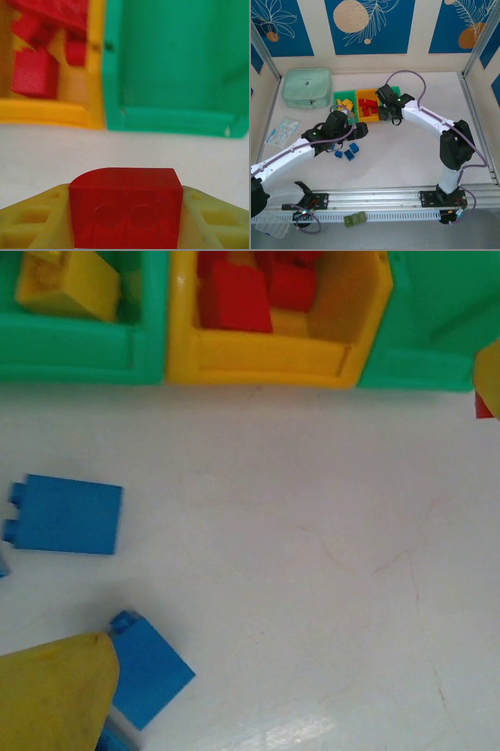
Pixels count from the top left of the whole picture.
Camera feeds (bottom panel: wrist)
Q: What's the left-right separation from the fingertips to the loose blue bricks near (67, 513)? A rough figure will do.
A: 11 cm to the left
